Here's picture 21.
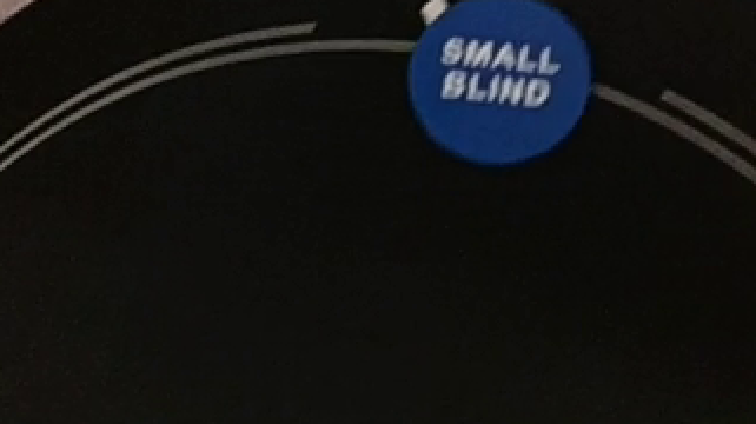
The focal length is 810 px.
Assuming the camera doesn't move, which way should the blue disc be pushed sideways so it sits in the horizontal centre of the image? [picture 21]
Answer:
left
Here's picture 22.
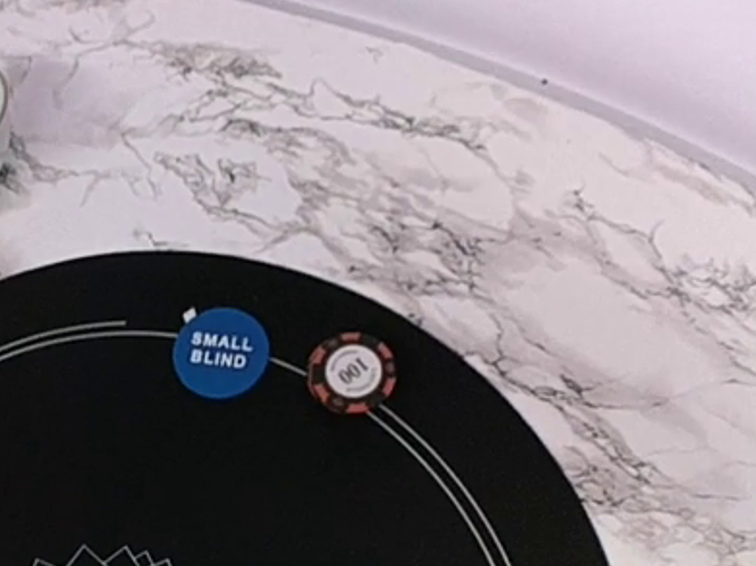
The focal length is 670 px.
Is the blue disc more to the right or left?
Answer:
left
